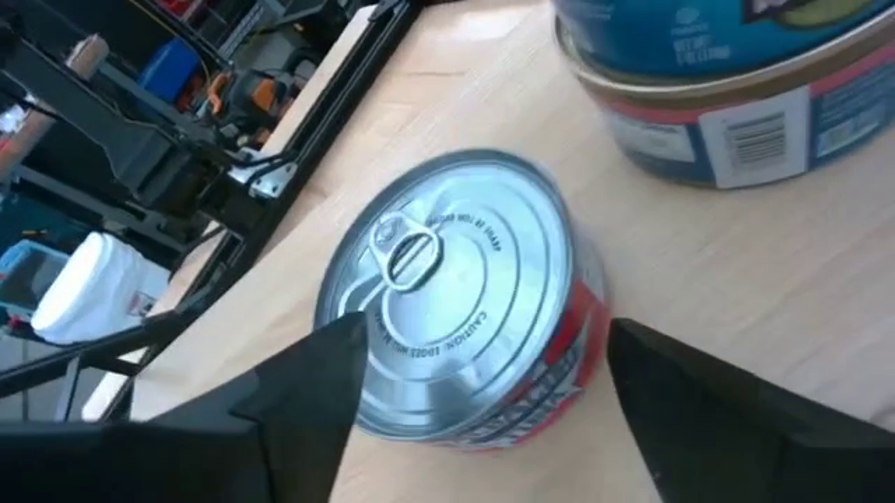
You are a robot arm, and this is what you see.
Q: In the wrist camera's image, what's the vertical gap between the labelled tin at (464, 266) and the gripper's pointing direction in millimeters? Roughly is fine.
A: Up by 13 mm
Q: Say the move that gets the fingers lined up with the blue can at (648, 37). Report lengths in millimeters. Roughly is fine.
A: Right by 28 mm and up by 65 mm
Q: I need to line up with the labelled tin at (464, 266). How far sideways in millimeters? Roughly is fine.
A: Left by 7 mm
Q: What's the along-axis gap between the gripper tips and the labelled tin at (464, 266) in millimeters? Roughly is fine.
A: 10 mm
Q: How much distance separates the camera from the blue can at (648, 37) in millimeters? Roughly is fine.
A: 87 mm
